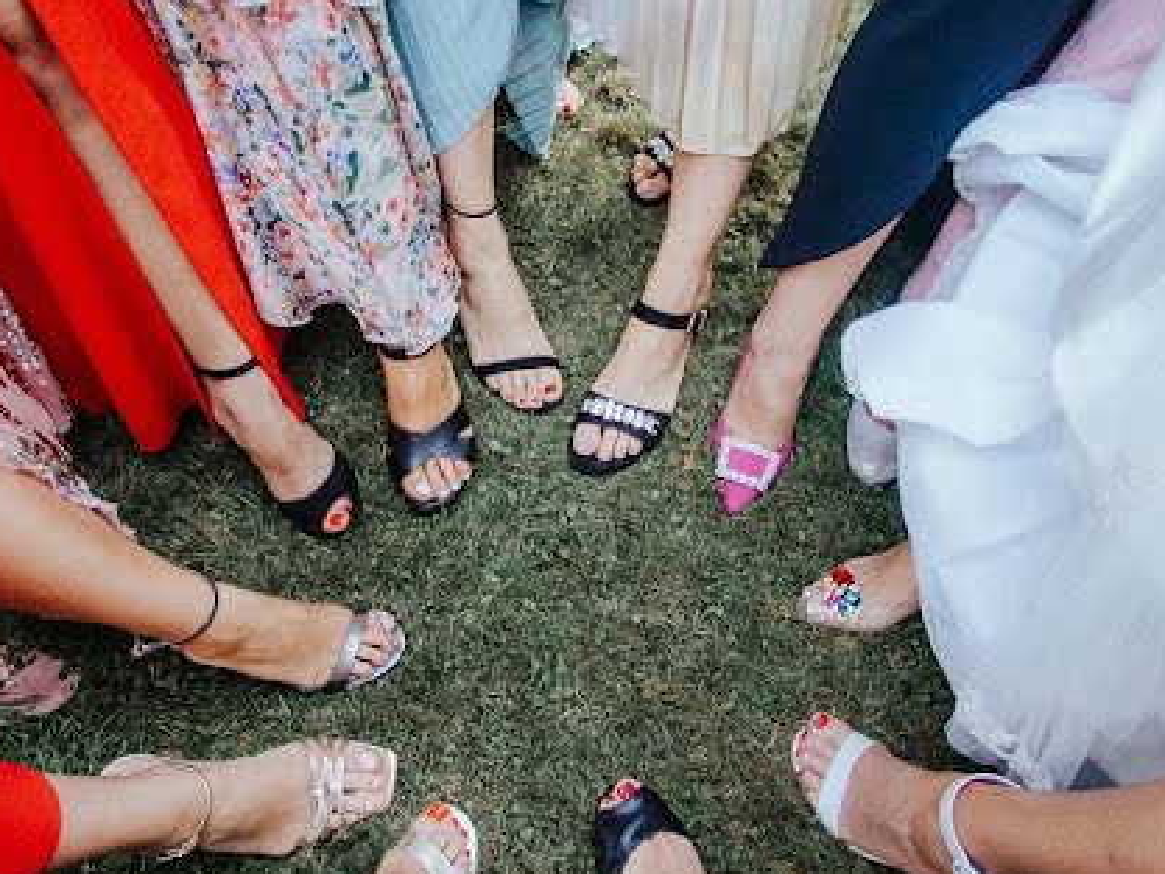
Depth reading at the spot at pixel (x=353, y=850)? Tell me briefly.
Roughly 948 mm from the viewpoint.

Depth reading at the white sandal at (x=319, y=791)? Tell me briefly.
Roughly 936 mm from the viewpoint.

Depth reading at the spot at pixel (x=378, y=652)? Tell me briefly.
Roughly 990 mm from the viewpoint.

Depth reading at the spot at pixel (x=962, y=596)? Tell me briefly.
Roughly 868 mm from the viewpoint.

Depth reading at the spot at pixel (x=473, y=713)? Tell me briefly.
Roughly 991 mm from the viewpoint.

Between the spot at pixel (x=473, y=713) and the white sandal at (x=319, y=791), what's the distance? Tell me briefly.
Estimated: 129 mm.

Judging from the image, how far is the spot at pixel (x=962, y=596) from the spot at pixel (x=353, y=850)? Answer in a sentence.
The distance is about 477 mm.

